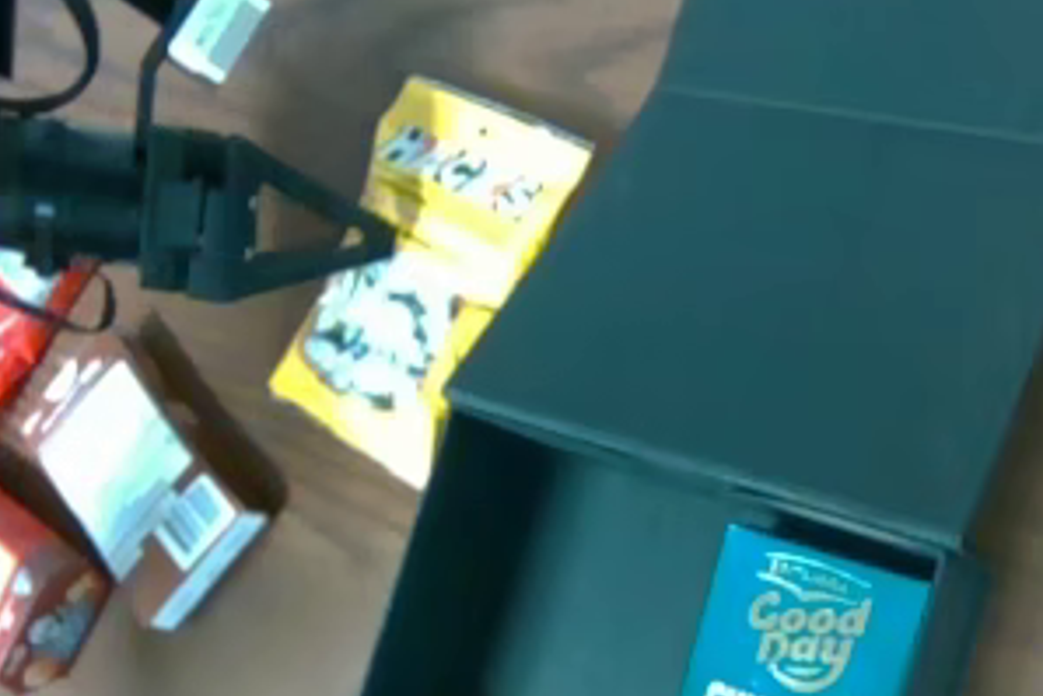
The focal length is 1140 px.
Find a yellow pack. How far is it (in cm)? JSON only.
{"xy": [474, 169], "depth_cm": 50.4}
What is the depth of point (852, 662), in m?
0.388
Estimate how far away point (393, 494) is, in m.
0.528
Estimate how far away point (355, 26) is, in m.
0.583
